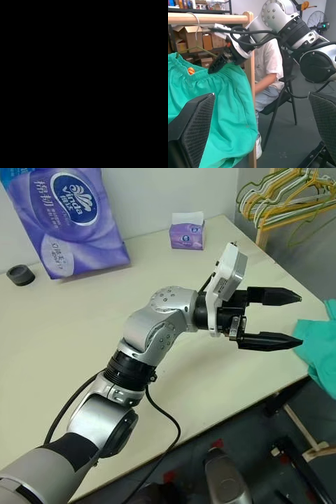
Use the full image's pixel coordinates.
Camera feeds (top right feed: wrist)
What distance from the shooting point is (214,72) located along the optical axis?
0.372 metres

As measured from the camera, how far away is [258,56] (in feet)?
3.085

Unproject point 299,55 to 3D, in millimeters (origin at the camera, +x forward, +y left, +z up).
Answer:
(303, -103, 63)

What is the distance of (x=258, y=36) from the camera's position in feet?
1.019

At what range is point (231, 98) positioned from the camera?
1.240 ft

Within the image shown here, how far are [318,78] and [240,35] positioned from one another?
197mm

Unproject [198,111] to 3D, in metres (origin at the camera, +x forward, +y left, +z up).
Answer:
(0.072, 0.028, -0.014)

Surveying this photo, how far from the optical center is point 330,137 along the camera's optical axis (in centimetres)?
7.9

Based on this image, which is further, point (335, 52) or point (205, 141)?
point (335, 52)

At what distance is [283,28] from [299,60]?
0.076m

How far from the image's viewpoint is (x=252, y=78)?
46.3 centimetres

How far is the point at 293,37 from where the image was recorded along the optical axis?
11.19 inches

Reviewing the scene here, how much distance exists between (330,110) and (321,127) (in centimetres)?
1.6

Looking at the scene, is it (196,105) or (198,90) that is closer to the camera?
(196,105)

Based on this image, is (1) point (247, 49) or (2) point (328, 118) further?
(1) point (247, 49)

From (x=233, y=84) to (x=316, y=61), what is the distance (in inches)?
8.56

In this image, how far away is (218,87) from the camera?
38.6cm
